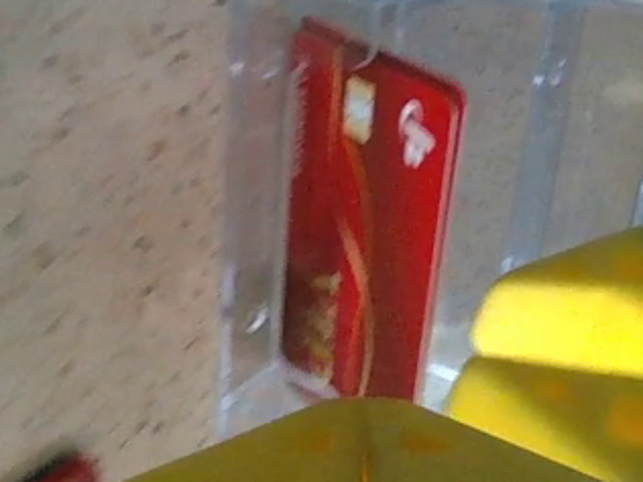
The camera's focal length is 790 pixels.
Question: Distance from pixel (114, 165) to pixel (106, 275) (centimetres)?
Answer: 2.2

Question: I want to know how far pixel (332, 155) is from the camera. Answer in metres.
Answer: 0.155

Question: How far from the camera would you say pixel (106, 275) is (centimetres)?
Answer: 15.1

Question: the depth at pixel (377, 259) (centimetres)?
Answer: 15.3

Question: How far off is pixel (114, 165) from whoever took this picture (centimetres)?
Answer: 14.3

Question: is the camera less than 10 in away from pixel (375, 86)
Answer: yes

